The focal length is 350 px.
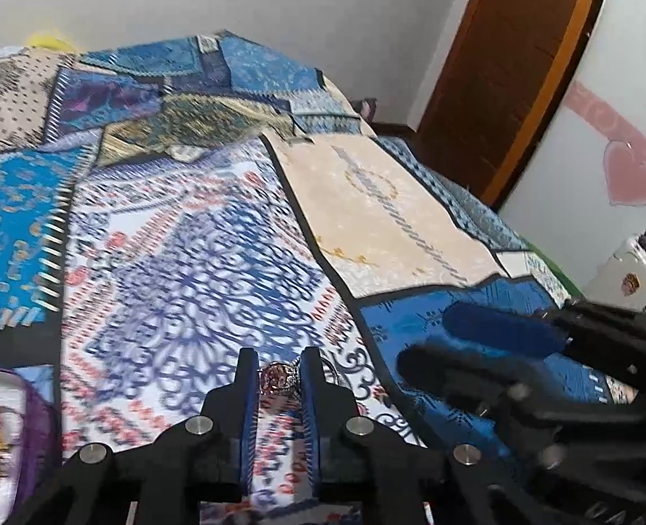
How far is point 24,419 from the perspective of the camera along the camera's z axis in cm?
9.0

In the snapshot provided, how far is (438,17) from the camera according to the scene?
1655mm

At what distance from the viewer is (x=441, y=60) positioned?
1859 mm

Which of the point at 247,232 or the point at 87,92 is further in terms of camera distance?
the point at 87,92

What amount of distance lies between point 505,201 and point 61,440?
1.409 m

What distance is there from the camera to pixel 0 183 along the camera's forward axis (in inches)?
8.37

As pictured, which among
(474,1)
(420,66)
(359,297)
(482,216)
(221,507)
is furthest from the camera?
(420,66)

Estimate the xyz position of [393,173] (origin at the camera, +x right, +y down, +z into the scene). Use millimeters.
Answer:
(77, -96, 363)

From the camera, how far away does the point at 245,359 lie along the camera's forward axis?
113 millimetres

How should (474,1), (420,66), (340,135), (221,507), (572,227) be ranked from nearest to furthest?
(221,507), (340,135), (572,227), (474,1), (420,66)

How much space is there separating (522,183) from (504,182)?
0.240ft

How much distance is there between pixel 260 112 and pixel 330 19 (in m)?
1.360

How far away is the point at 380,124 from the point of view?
7.010ft

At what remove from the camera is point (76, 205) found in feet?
0.690

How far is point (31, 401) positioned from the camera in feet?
0.327

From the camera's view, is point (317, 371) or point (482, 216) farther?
point (482, 216)

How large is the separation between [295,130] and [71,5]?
1204mm

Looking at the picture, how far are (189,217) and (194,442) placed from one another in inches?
6.50

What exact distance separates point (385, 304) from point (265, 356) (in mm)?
74

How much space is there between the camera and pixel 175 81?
1.806 ft

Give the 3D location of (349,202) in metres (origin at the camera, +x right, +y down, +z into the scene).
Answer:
(0.022, -0.049, 0.282)

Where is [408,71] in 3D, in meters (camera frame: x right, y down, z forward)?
(0.557, -1.176, 1.895)

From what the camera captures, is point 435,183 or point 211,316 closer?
point 211,316
